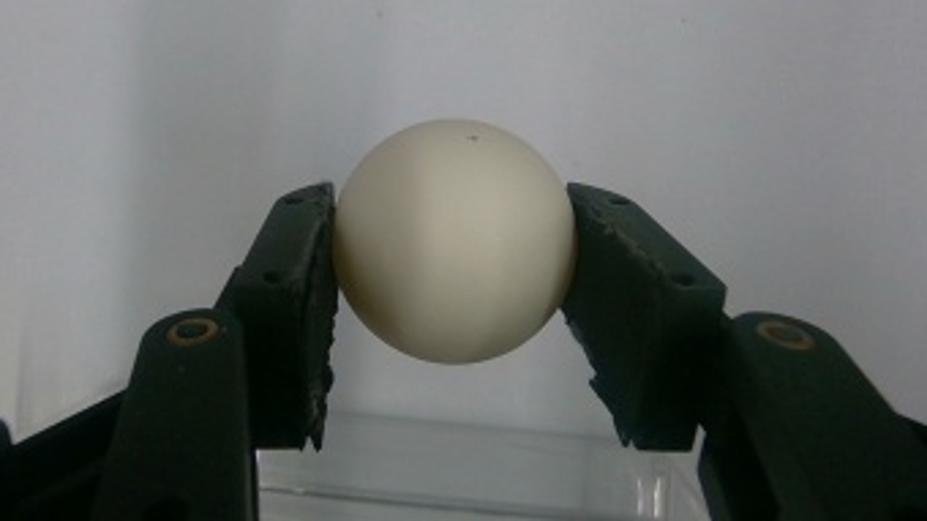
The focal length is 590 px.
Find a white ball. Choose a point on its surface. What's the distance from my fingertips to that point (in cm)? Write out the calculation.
Where the fingertips would meet: pixel (448, 233), depth ~ 11.4 cm
White ball: pixel (451, 216), depth ~ 7.7 cm
Forward = object depth - fingertip depth = 7.7 - 11.4 = -3.7 cm
Right of the fingertips ~ -0.3 cm
Down from the fingertips ~ -0.4 cm
Distance = sqrt(forward**2 + right**2 + down**2) = sqrt((-3.7)**2 + (-0.3)**2 + (-0.4)**2) = 3.7 cm
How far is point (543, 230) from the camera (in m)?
0.080
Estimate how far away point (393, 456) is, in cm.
26.3
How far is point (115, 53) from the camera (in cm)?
27.6
